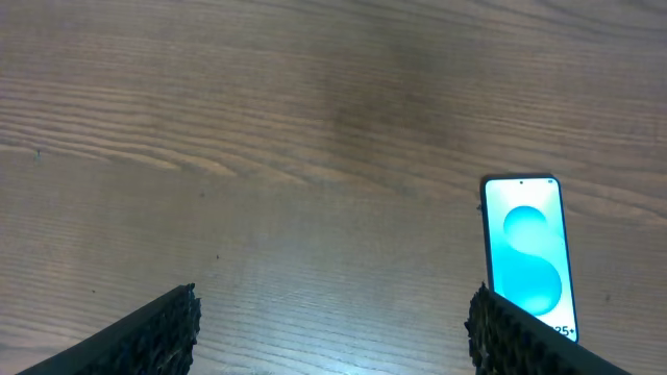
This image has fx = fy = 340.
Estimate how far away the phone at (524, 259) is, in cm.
32.0
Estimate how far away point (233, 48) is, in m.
0.369
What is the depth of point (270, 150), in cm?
34.9
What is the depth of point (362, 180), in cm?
34.2
